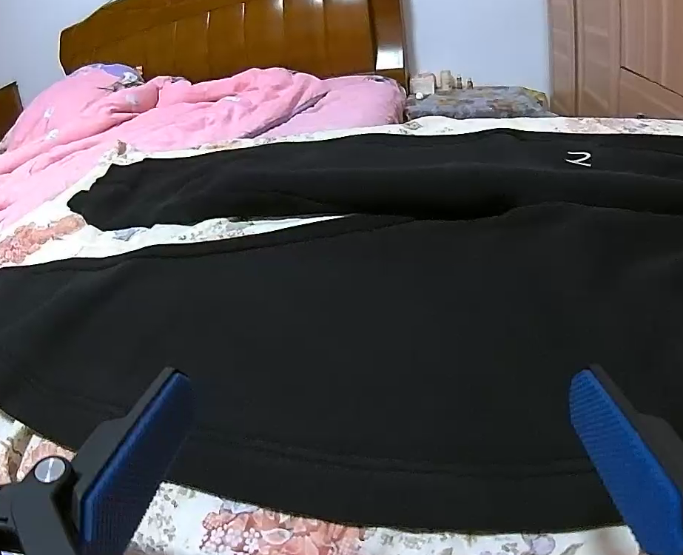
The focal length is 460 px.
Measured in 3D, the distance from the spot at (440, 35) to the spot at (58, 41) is 205.5 centimeters.
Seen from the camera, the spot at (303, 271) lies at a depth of 32.8 centimeters.
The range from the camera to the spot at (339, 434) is 21.2 centimeters.
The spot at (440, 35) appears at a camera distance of 165.1 centimeters.
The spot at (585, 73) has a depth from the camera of 118.1 centimeters.
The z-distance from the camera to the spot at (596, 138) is 44.5 centimeters.
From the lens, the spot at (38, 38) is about 193.2 centimeters away.
